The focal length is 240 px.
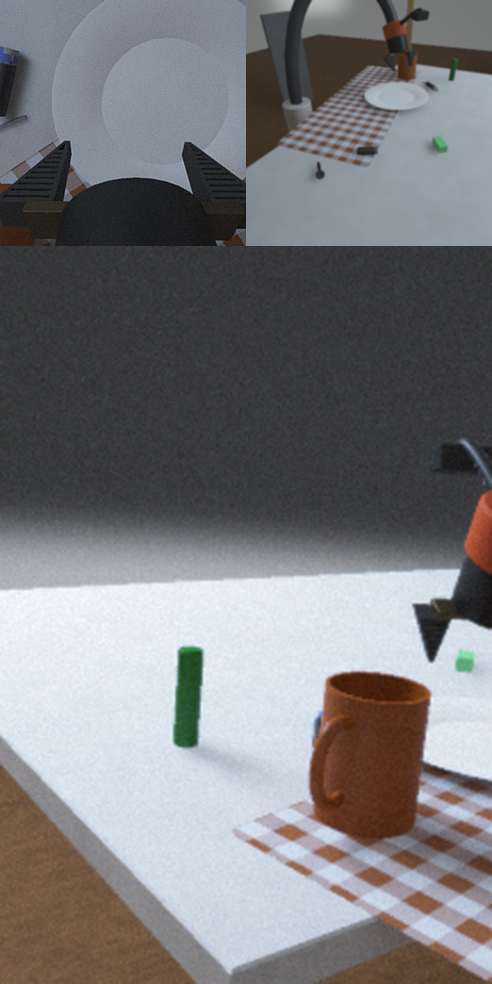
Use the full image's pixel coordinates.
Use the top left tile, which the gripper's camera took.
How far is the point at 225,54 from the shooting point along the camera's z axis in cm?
23.6

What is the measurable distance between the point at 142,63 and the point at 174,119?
6.4 cm

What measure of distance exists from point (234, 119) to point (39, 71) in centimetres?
20.1

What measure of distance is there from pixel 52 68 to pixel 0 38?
0.056 metres

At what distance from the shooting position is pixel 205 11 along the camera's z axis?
0.735 feet

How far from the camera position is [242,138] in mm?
250

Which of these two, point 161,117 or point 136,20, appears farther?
point 161,117

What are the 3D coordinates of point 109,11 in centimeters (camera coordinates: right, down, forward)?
(-1.2, -10.0, 21.9)

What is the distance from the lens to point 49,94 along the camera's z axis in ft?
0.798

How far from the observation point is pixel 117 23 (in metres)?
0.223

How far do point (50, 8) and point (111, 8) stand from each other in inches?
2.36

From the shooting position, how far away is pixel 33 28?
0.231 m

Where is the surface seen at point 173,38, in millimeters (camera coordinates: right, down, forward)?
(48, -80, 235)

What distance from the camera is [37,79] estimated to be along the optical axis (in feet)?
0.787

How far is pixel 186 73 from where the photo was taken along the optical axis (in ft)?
0.792

